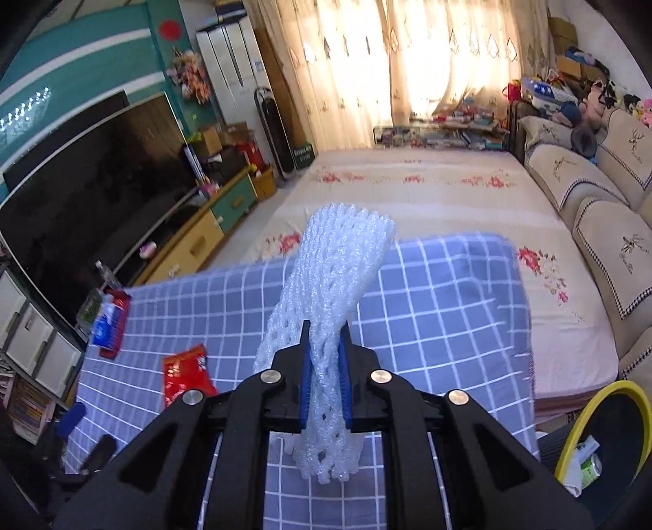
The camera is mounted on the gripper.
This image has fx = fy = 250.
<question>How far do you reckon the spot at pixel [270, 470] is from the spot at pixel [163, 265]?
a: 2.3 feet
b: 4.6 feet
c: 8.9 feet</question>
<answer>b: 4.6 feet</answer>
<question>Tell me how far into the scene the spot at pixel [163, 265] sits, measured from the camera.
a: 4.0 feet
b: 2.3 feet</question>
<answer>a: 4.0 feet</answer>
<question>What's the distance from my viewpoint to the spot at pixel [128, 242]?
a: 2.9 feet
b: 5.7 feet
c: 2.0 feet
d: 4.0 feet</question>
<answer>d: 4.0 feet</answer>
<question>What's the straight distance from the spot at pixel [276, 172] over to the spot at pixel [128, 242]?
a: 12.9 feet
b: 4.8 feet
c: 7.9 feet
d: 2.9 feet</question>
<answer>b: 4.8 feet</answer>
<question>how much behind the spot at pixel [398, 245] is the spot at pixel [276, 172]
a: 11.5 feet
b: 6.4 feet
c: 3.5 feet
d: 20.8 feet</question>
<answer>b: 6.4 feet</answer>
